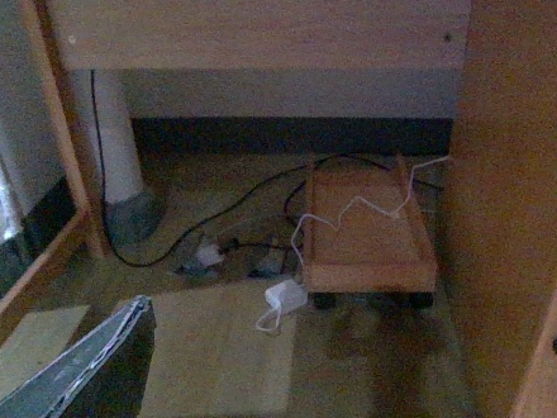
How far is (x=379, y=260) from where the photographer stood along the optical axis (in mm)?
990

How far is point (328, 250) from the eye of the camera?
1028 millimetres

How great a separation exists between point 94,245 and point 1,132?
317 mm

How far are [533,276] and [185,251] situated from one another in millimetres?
781

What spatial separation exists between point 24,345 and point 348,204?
0.716 meters

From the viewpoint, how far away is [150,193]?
1249 millimetres

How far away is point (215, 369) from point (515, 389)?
0.480 meters

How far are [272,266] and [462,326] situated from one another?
414 mm

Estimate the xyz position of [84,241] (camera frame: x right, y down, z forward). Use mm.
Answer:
(-443, 74, 1185)

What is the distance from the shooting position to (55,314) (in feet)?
3.340

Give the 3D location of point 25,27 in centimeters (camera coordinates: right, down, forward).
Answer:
(-46.2, -33.4, 94.8)

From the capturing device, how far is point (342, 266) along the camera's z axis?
2.955 feet

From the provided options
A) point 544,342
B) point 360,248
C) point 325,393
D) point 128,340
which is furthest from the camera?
point 360,248

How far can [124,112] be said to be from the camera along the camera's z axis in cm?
111.7

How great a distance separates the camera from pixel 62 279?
3.619ft

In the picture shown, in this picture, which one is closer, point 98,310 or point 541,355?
point 541,355

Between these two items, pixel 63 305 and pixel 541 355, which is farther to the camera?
pixel 63 305

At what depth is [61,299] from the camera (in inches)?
41.44

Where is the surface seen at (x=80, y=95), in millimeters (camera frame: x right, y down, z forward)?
(-405, -233, 1058)

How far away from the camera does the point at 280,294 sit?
968 mm

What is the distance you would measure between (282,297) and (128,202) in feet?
1.512

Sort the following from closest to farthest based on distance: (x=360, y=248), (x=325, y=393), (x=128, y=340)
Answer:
(x=128, y=340) → (x=325, y=393) → (x=360, y=248)

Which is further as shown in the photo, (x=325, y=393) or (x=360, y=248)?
(x=360, y=248)
